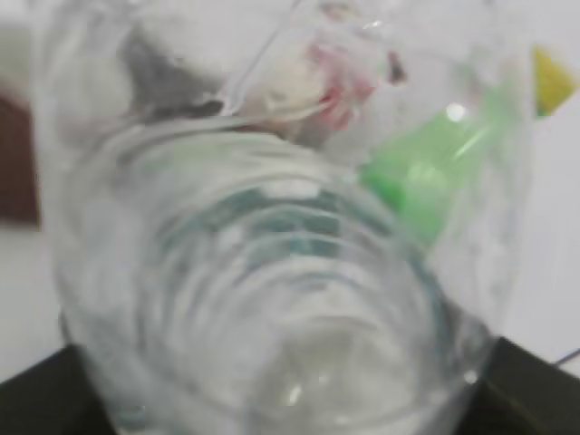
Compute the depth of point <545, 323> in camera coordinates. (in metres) about 0.324 m
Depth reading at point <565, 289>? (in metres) about 0.314 m
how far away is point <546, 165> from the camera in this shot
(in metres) about 0.321 m
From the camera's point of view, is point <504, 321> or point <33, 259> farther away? point <504, 321>
